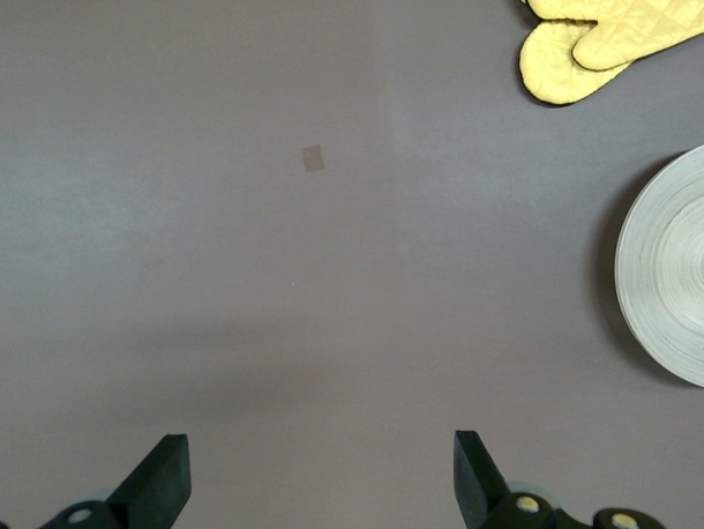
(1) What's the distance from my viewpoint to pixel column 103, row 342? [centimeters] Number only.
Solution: 57.7
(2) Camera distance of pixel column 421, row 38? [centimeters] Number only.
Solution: 54.3
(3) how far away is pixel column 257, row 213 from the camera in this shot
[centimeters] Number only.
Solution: 56.0
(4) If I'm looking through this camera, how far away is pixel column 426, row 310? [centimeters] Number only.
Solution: 56.3
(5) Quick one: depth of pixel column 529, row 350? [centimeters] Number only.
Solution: 56.4
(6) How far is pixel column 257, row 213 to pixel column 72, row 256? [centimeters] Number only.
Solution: 24.9
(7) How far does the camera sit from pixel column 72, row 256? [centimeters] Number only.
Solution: 57.1
